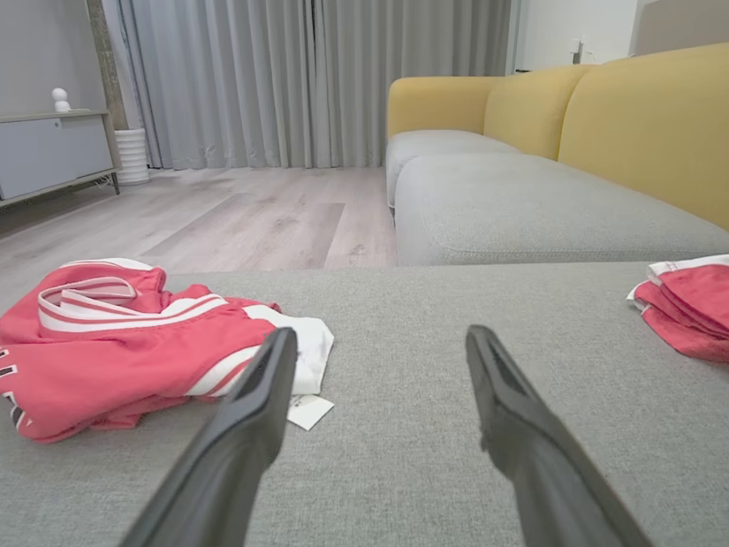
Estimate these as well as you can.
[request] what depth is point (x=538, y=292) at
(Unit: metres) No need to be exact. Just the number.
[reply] 0.4
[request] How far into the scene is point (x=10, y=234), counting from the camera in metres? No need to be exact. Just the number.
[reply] 2.0
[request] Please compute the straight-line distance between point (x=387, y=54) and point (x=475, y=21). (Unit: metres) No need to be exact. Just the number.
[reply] 0.7
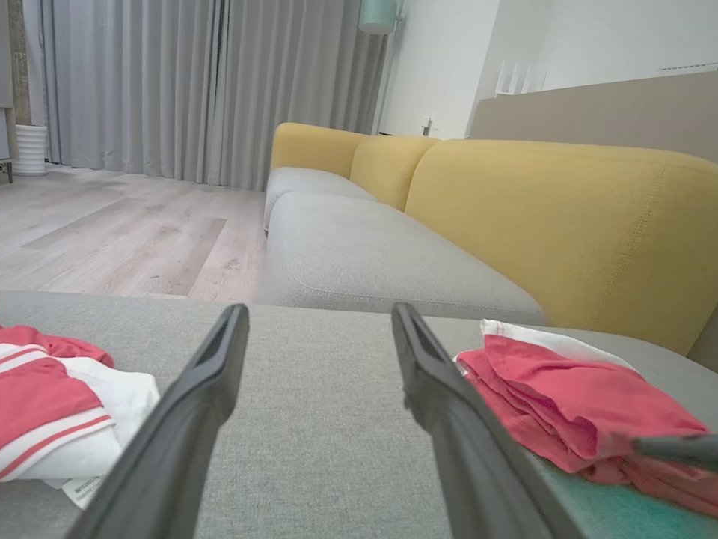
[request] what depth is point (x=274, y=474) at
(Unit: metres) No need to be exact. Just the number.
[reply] 0.2
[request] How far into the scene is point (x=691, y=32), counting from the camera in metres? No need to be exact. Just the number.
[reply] 1.2
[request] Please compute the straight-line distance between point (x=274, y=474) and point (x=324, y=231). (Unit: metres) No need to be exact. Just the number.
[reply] 0.8
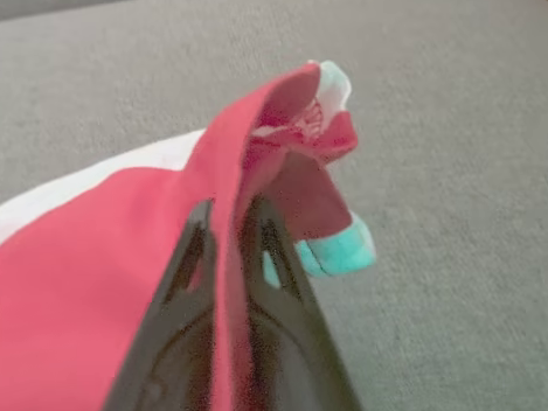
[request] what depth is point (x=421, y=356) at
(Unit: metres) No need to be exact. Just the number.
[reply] 0.2
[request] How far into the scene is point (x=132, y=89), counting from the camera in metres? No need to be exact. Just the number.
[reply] 0.3
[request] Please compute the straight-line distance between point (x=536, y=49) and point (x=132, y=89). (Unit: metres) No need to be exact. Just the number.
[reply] 0.2
